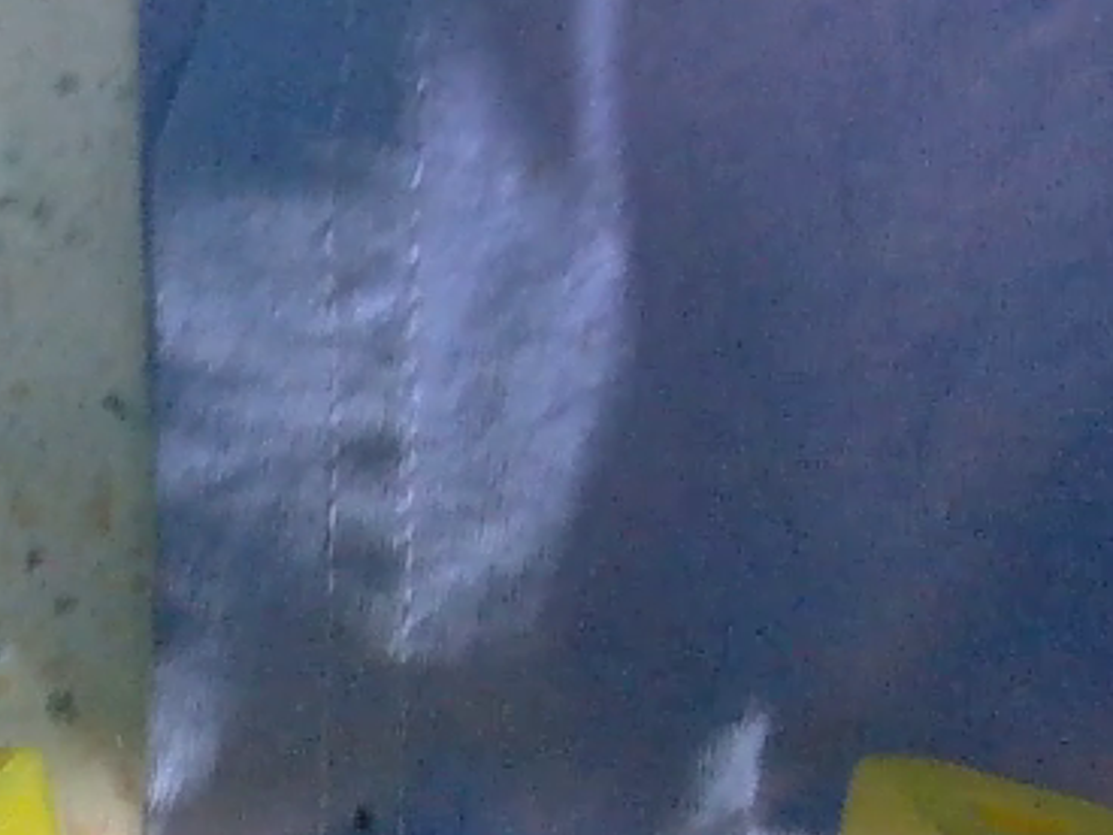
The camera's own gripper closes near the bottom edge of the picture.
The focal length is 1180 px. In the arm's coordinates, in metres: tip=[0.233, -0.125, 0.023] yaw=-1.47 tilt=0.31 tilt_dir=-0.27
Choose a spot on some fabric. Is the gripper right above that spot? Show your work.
Fabric: pixel (775, 128)
Going straight down, the gripper lands at: (430, 744)
Offset right in the picture ~ 0.030 m
Offset up in the picture ~ 0.053 m
Picture right, in the arm's axes = (cos(yaw), sin(yaw)) = (cos(-1.47), sin(-1.47)) = (0.101, -0.995)
Picture up, in the arm's axes = (-sin(yaw), cos(yaw)) = (0.995, 0.101)
Move = offset right * picture right + offset up * picture up = 0.030 * (0.101, -0.995) + 0.053 * (0.995, 0.101) = (0.056, -0.024) m
New position = tip + move = (0.233, -0.125) + (0.056, -0.024) = (0.289, -0.149) m
Distance to move = sqrt(0.056**2 + (-0.024)**2) = 0.061 m
Lined up (within 0.02 m)? 0.061 >= 0.02, so no
